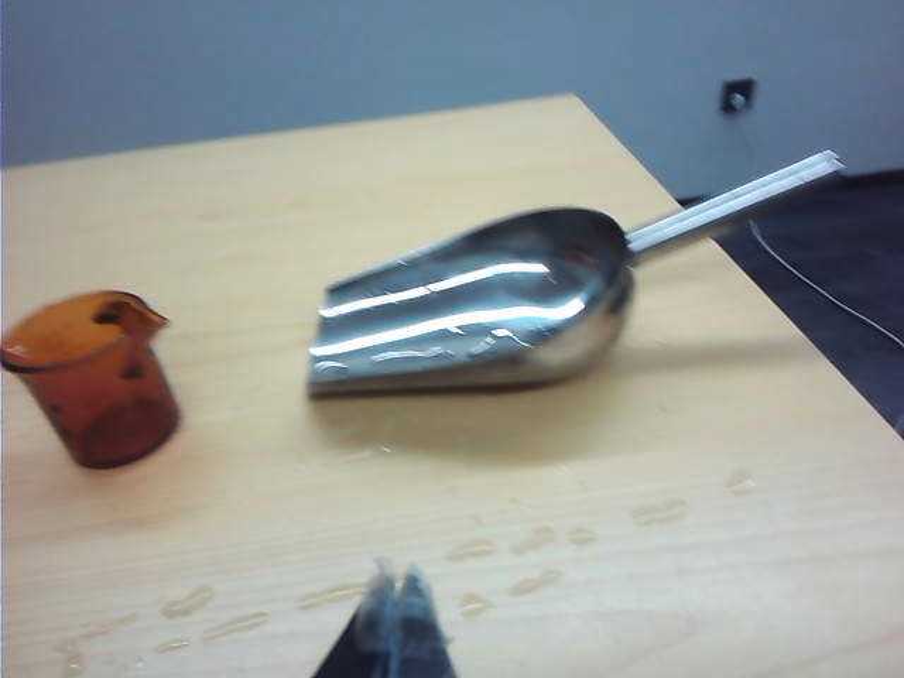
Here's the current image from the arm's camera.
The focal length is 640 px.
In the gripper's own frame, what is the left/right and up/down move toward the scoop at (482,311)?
right by 1.6cm and down by 8.2cm

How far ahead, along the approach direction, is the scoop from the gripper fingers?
23.1cm

